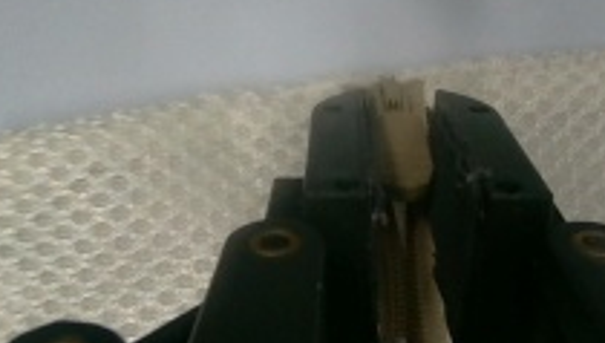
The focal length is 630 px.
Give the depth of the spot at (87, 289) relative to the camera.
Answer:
roughly 12.3cm
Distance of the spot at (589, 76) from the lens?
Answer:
roughly 12.9cm
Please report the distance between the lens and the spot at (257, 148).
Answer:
roughly 12.6cm
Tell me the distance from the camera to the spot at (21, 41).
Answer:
roughly 13.4cm
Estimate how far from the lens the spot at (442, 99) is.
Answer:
roughly 9.6cm
